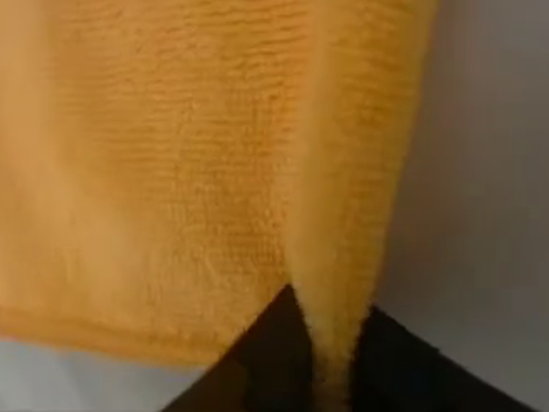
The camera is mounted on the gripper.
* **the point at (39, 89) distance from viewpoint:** 14 centimeters
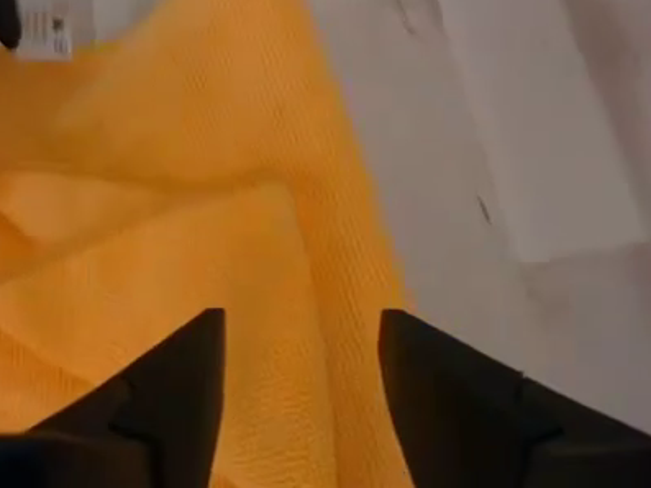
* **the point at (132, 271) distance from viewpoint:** 17 centimeters
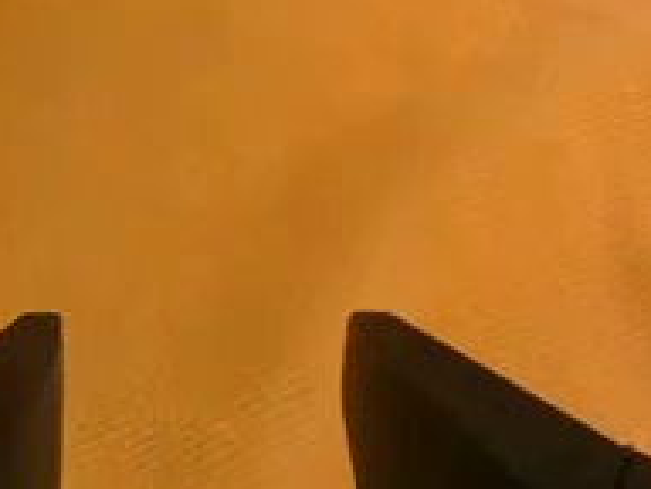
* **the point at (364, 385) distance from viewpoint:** 10 centimeters
